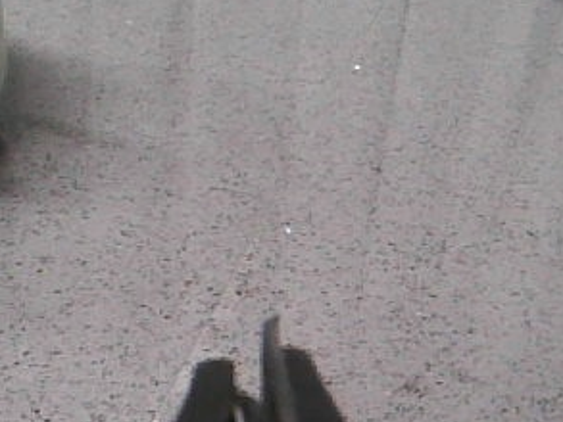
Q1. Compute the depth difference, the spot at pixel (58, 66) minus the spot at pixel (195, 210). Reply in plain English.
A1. With the spot at pixel (195, 210) set to zero depth, the spot at pixel (58, 66) sits at 12 cm.

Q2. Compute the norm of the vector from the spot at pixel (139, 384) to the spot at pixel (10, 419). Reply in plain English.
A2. The straight-line distance between the spot at pixel (139, 384) and the spot at pixel (10, 419) is 5 cm.

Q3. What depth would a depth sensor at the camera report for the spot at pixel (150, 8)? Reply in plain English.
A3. The estimated depth of the spot at pixel (150, 8) from the camera is 67 cm.

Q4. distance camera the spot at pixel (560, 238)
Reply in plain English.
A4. The z-distance from the camera to the spot at pixel (560, 238) is 46 cm.

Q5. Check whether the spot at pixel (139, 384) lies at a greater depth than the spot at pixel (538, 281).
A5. no

